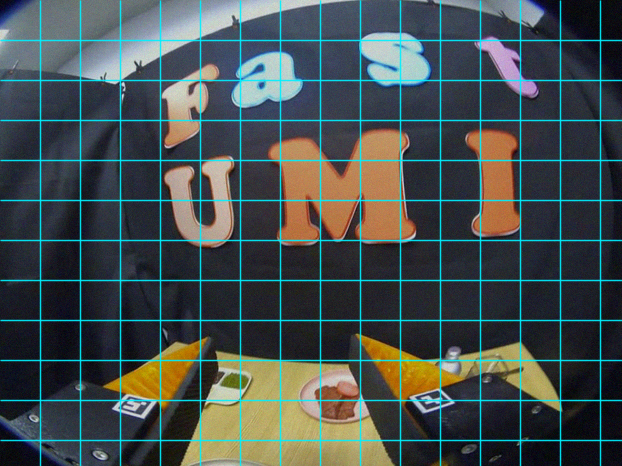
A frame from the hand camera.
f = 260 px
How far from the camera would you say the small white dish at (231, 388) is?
Its depth is about 54 centimetres.
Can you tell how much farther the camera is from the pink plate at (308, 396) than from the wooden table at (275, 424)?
About 10 centimetres further away.
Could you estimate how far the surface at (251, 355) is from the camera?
Looks like 90 centimetres.
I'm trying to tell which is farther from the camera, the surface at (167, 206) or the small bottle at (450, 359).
My answer is the surface at (167, 206).
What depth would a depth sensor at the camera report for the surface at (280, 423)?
Roughly 43 centimetres.
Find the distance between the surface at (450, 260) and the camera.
Roughly 62 centimetres.
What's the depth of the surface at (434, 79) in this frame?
53 centimetres or so.
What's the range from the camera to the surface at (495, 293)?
59 centimetres.
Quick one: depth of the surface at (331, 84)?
Roughly 61 centimetres from the viewpoint.
